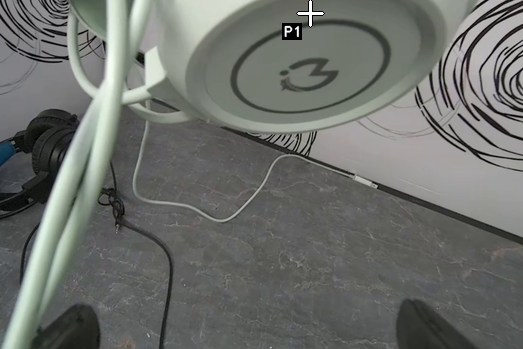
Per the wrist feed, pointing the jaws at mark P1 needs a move up.
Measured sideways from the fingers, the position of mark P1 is 2 centimeters right.
